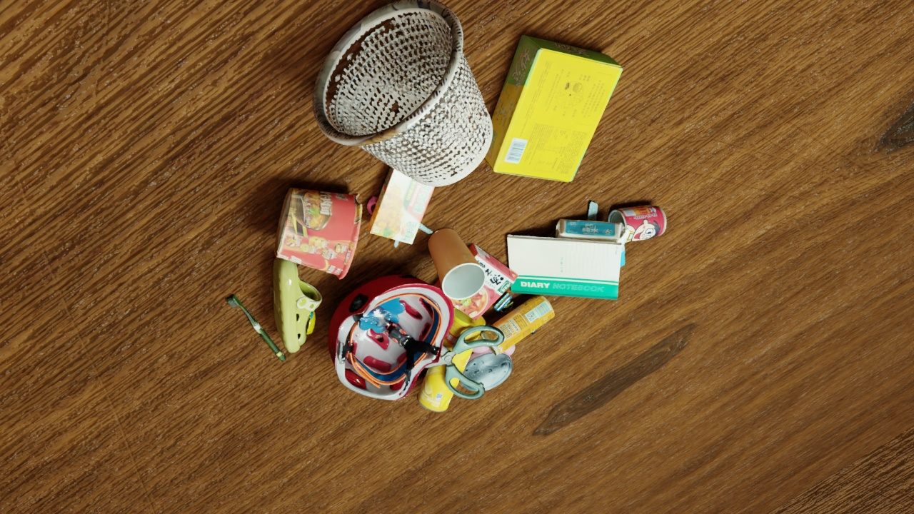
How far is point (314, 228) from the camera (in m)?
0.96
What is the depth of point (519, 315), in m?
1.34
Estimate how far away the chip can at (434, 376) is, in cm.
131.5
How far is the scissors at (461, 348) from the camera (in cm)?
127.1
